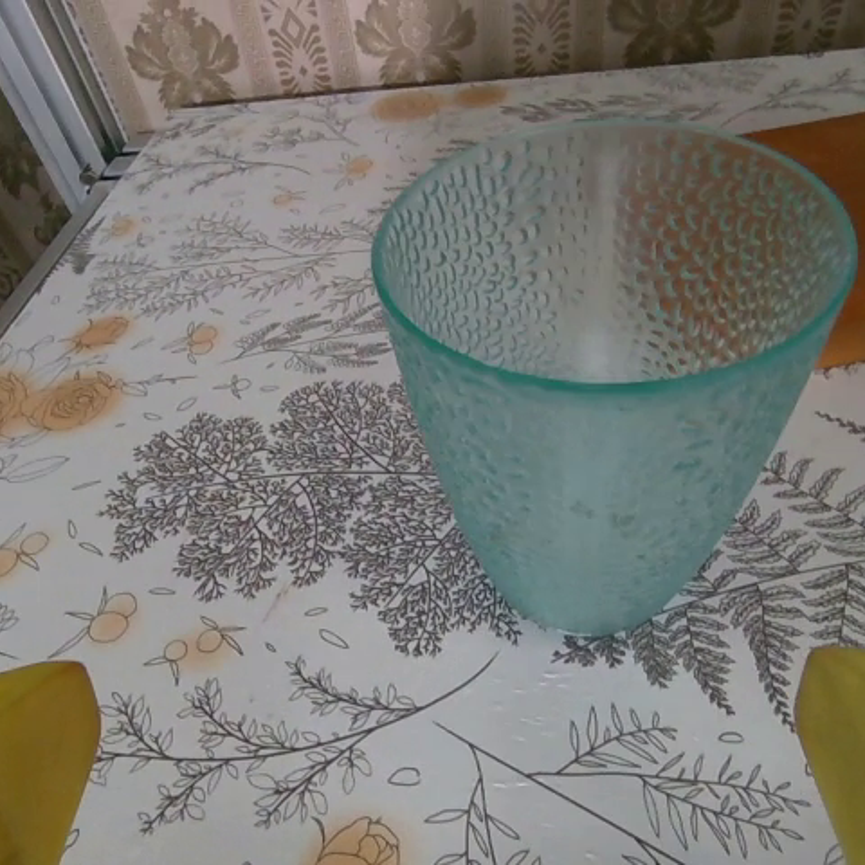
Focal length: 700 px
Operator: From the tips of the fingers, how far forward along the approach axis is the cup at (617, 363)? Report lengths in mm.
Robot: 95 millimetres in the pointing direction.
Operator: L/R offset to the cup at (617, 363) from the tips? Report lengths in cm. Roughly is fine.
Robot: It's 4 centimetres to the right.
